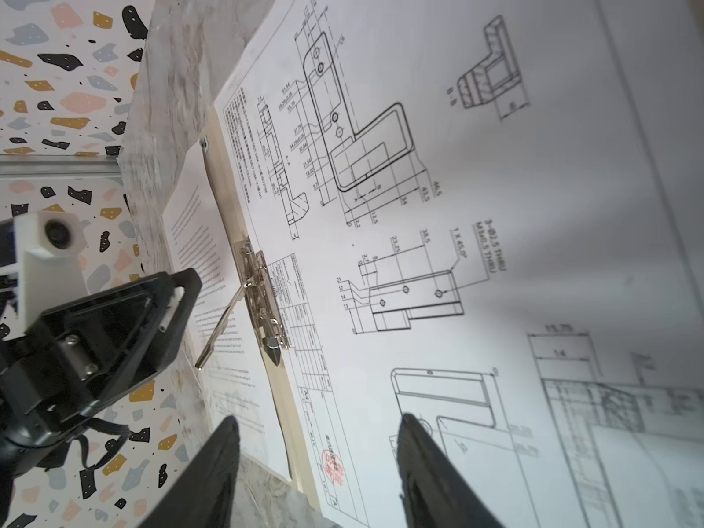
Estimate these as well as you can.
**Who is nearer to the camera, the spot at pixel (0, 181) or the metal clip @ (264, 302)?**
That's the metal clip @ (264, 302).

**Distance of the spot at pixel (466, 159) relative to the metal clip @ (264, 302)?**
Roughly 6.8 in in a straight line.

**Give me the depth of the spot at pixel (466, 159).**
The depth is 4.4 in.

**Measure how far the spot at pixel (495, 399) and the spot at pixel (560, 194) are from each other.**
approx 2.8 in

**Tell me how far into the scene the spot at pixel (560, 194) sits, measured from the camera.**
That's 3.7 in.

**Of the two, the spot at pixel (182, 203) and the spot at pixel (495, 399), which one is farther back?**
I think the spot at pixel (182, 203).

